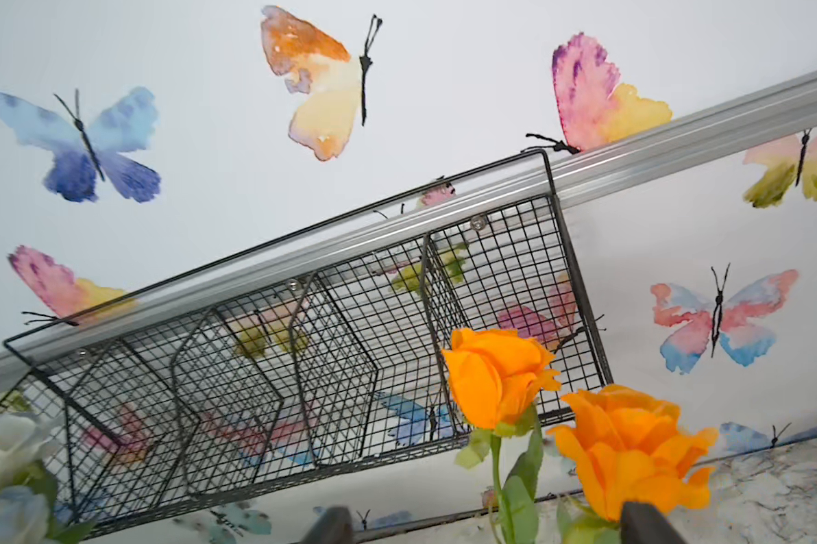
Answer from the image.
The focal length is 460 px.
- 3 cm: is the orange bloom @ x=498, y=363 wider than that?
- Yes.
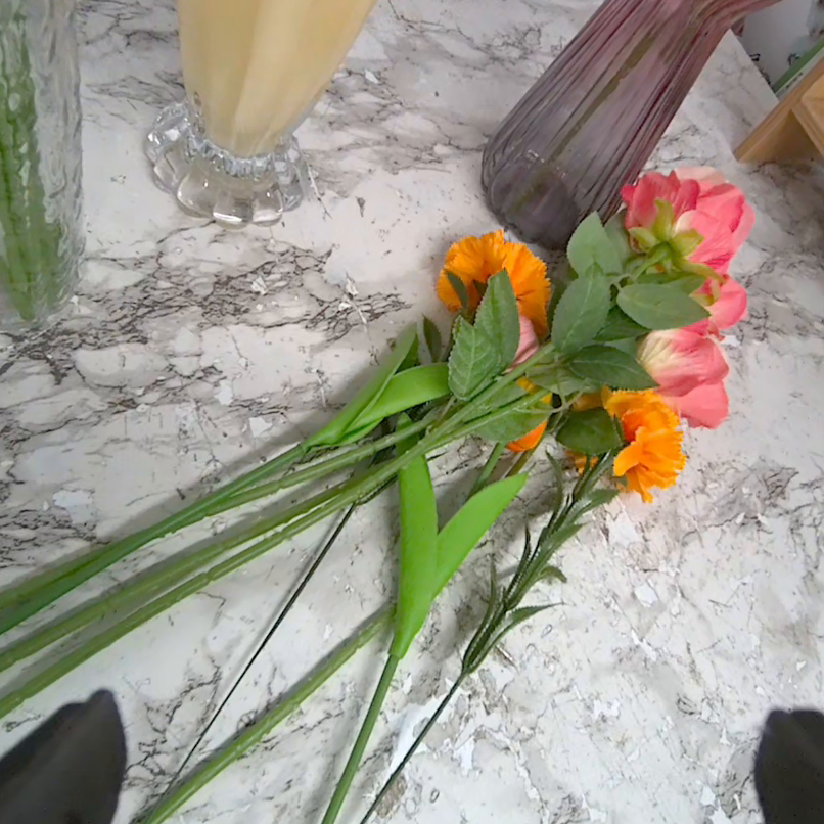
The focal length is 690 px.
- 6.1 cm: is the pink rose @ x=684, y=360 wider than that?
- No.
